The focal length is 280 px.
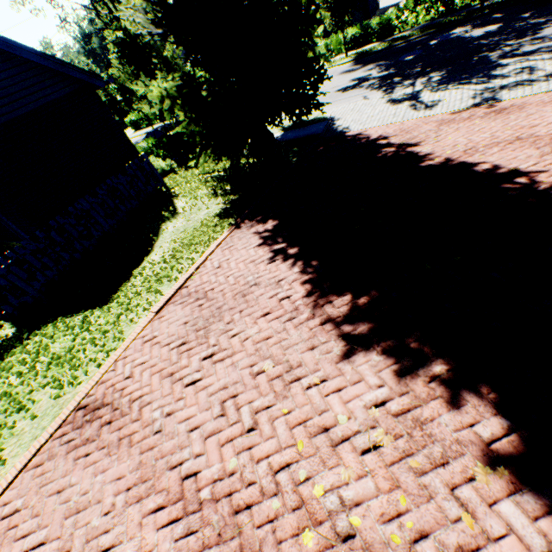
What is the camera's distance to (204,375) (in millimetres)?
4000

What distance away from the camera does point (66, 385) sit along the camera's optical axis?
4918 millimetres

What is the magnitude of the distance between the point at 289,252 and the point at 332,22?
72.9 feet

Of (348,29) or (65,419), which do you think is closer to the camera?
(65,419)

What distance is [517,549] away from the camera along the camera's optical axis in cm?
194

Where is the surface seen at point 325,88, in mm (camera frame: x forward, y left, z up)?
(17109, -3074, 11629)

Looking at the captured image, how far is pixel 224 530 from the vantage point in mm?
2600

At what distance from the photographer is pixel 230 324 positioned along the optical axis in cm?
462

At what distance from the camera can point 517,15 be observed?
13242mm

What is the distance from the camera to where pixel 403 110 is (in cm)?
1048

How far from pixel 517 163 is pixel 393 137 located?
13.9 feet

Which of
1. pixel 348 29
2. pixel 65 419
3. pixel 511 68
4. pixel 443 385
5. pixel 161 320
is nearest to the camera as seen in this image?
pixel 443 385

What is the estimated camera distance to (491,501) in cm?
214

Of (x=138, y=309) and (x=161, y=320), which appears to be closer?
(x=161, y=320)

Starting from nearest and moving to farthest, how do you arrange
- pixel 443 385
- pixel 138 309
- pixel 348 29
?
pixel 443 385 < pixel 138 309 < pixel 348 29

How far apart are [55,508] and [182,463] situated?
1.71 metres

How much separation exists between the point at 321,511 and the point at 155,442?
220cm

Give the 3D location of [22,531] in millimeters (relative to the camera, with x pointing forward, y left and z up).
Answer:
(3271, 3001, -3031)

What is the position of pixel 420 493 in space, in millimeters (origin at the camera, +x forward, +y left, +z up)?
(2314, -1211, -1826)

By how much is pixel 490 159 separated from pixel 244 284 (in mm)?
5941

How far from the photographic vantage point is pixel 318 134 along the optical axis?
1193 cm

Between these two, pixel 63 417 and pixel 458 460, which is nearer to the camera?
pixel 458 460

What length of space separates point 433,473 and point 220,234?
255 inches
